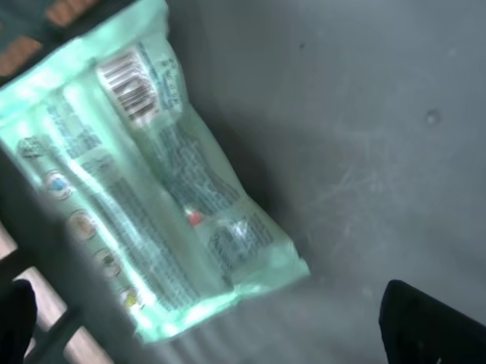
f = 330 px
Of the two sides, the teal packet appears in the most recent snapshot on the left.
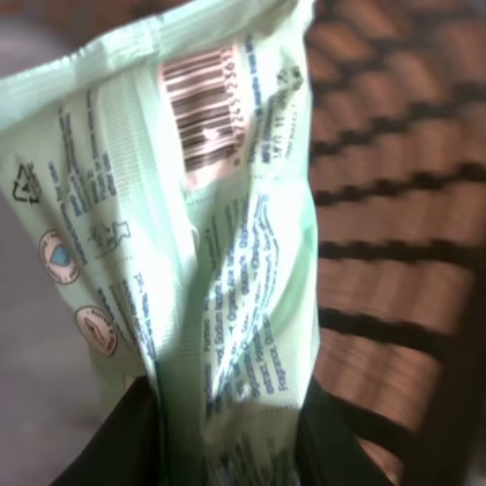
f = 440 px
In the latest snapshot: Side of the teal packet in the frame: left.
